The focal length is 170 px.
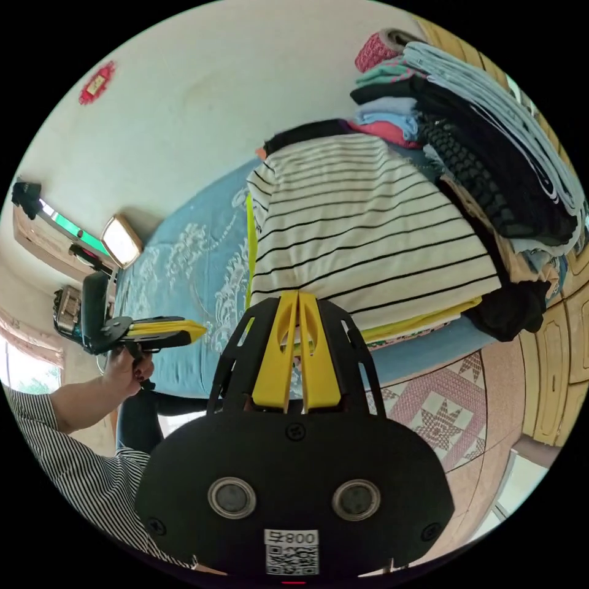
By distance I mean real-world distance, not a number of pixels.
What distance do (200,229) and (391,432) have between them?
0.962 meters

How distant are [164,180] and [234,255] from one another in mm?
960

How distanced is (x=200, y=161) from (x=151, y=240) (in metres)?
0.746

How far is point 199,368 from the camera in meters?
0.463

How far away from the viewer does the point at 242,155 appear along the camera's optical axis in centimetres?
81.6

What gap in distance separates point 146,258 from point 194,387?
113.2cm

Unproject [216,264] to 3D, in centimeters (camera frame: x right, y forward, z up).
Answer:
(-30.6, 60.3, 13.1)

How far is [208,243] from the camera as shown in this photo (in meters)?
0.680

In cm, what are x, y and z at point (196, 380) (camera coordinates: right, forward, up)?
(-31.7, 45.2, -25.2)

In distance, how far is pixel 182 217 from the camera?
91.2 cm

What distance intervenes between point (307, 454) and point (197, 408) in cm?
122.3

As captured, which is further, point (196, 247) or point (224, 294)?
point (196, 247)

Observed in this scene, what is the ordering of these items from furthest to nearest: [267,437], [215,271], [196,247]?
[196,247] > [215,271] > [267,437]

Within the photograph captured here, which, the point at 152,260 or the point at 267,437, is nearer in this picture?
the point at 267,437

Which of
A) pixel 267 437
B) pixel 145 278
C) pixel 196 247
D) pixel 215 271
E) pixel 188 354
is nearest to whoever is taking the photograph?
pixel 267 437

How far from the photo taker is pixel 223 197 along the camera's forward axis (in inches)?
30.78

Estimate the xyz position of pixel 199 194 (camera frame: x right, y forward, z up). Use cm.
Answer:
(-68.1, 94.7, 72.6)

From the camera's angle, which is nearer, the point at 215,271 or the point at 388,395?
the point at 215,271

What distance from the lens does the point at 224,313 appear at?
50.8cm

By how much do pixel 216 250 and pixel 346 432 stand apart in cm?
72.1

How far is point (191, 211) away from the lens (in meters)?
0.884

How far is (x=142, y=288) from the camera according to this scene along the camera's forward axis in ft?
2.790

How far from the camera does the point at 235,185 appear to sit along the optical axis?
78.3cm
